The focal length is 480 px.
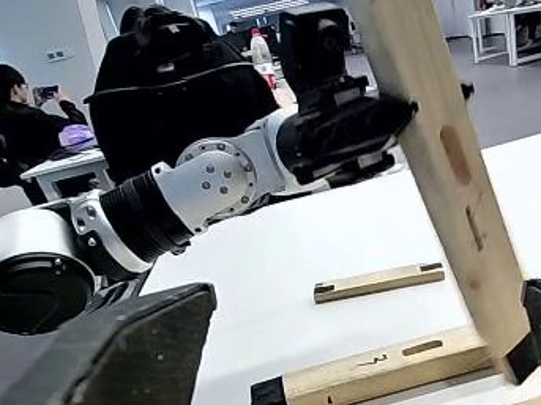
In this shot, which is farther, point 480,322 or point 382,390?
point 382,390

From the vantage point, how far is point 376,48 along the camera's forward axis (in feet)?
0.769

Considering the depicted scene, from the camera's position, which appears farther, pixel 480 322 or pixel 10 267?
pixel 10 267

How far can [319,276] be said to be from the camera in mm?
573

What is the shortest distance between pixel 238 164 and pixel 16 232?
0.153 metres

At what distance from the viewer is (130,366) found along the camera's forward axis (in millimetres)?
71

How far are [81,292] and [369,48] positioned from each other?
24.9 cm

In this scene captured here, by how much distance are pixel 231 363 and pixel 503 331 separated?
0.925ft

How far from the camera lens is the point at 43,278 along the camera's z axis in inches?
13.27

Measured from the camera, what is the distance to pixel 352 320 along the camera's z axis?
0.455 m

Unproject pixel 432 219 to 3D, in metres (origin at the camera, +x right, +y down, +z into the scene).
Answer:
(0.086, 0.008, 0.246)

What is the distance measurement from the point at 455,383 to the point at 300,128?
21.2 centimetres

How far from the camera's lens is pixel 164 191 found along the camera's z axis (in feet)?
1.185

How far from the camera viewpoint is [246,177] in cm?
35.2

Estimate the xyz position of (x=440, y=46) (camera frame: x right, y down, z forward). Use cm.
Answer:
(8.3, -7.6, 23.6)

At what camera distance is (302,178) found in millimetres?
323

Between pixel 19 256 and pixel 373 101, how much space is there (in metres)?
0.244

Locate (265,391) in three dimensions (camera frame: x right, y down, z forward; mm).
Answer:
(-5, 144, 356)

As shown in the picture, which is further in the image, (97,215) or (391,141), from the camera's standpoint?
(97,215)

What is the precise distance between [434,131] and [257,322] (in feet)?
1.109

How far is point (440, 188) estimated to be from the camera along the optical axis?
0.774 ft
